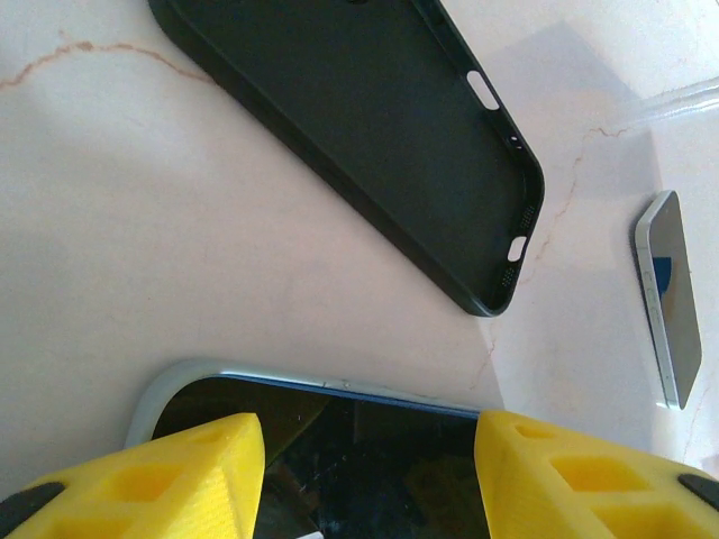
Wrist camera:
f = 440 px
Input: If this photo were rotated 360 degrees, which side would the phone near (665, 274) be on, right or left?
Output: right
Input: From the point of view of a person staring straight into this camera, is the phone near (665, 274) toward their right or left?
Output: left
